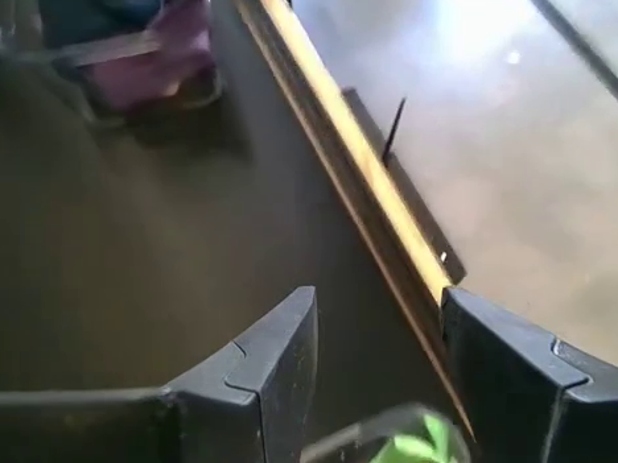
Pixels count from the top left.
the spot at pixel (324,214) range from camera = 403 millimeters
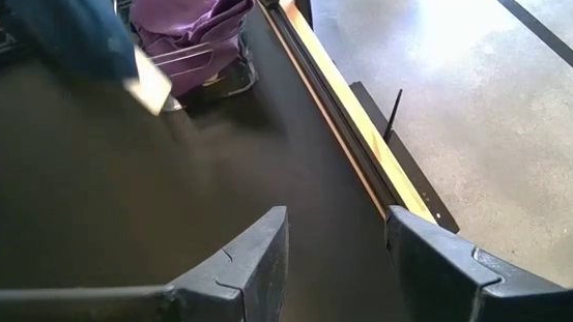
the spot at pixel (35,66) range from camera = 567 millimeters
